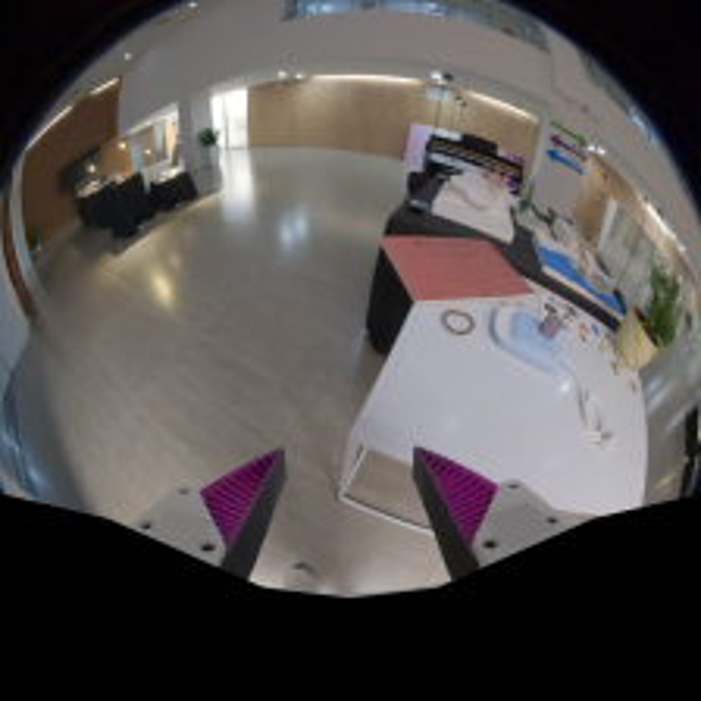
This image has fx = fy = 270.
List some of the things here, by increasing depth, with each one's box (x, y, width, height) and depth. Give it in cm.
red board: [382, 238, 153, 62], 63.1 cm
blue mat: [538, 244, 85, 72], 78.6 cm
white cloth: [432, 169, 81, 75], 89.8 cm
black tablecloth: [366, 178, 254, 176], 119.5 cm
black tablecloth: [150, 172, 47, 38], 241.5 cm
green potted plant: [197, 128, 22, 38], 351.7 cm

